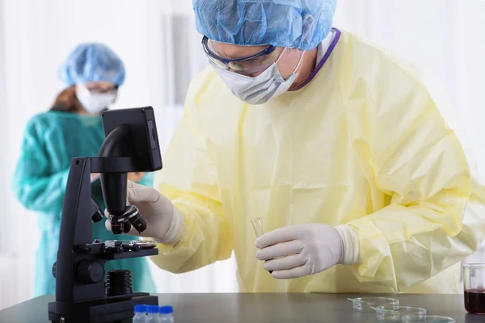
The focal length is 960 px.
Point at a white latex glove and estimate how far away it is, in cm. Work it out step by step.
Pixel: (306, 249)
Endpoints: (256, 255), (357, 244)
Apparent size = sqrt((357 - 256)^2 + (255 - 244)^2) = 102 px
True size: about 19.0 cm
Depth = focal length * true size / apparent size = 960 * 19.0 / 102 = 178.8 cm
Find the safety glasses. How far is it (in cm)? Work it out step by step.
Pixel: (242, 62)
Endpoints: (207, 56), (275, 61)
Apparent size = sqrt((275 - 207)^2 + (61 - 56)^2) = 68 px
True size: about 13.6 cm
Depth = focal length * true size / apparent size = 960 * 13.6 / 68 = 192.0 cm
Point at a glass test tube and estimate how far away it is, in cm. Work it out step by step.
Pixel: (259, 229)
Endpoints: (255, 218), (271, 273)
Apparent size = sqrt((271 - 255)^2 + (273 - 218)^2) = 57 px
True size: about 11.1 cm
Depth = focal length * true size / apparent size = 960 * 11.1 / 57 = 186.9 cm
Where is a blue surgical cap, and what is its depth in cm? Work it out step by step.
Pixel: (92, 65)
Endpoints: (61, 66), (124, 65)
Apparent size = sqrt((124 - 61)^2 + (66 - 65)^2) = 63 px
True size: about 22.3 cm
Depth = focal length * true size / apparent size = 960 * 22.3 / 63 = 339.8 cm
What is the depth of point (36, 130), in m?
3.331
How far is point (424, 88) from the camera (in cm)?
190.0
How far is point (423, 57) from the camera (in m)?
3.415
